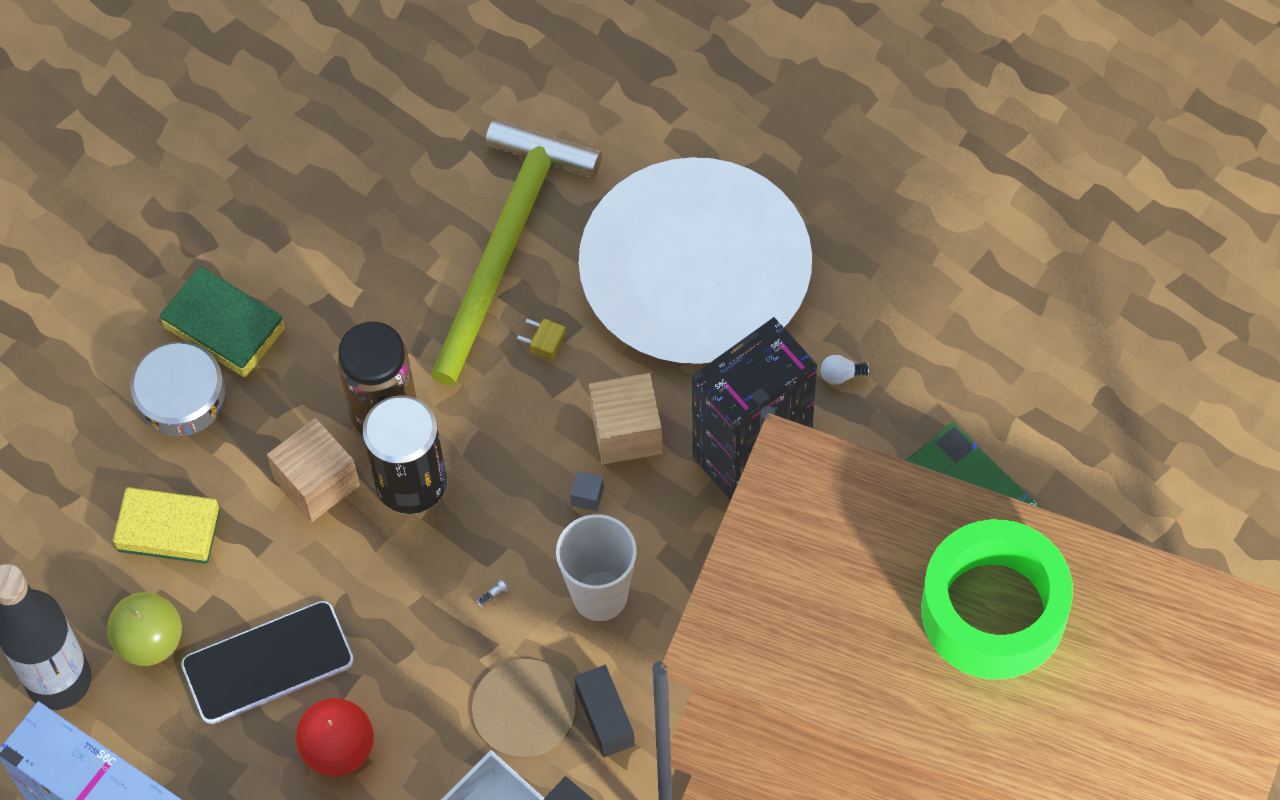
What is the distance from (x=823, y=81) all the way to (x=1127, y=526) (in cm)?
54.5

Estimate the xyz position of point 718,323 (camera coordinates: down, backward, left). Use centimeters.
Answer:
(-7.2, -292.9, -7.4)

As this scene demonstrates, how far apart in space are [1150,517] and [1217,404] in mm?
133

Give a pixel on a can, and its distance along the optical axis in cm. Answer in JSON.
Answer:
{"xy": [178, 388], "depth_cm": 287.7}

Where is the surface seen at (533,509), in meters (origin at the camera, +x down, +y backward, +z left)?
(0.100, -2.855, 0.098)

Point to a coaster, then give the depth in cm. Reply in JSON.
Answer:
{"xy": [523, 708], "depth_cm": 276.8}

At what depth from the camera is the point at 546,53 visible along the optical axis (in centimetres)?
306.7

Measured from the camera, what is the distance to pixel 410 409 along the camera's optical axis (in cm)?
276.7

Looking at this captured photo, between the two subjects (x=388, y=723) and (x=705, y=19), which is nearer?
(x=388, y=723)

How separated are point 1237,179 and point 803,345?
455mm

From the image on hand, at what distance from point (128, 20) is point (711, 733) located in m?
1.031

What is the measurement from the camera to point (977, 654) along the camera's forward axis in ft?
7.497

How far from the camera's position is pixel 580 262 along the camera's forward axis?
9.649 ft

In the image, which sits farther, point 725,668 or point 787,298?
point 787,298

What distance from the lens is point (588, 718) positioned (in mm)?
2756

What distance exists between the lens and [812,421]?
2826mm

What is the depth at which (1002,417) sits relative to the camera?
9.468 feet

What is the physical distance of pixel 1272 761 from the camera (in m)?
2.291

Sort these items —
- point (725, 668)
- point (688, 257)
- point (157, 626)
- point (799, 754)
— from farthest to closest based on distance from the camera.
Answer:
point (688, 257) → point (157, 626) → point (799, 754) → point (725, 668)
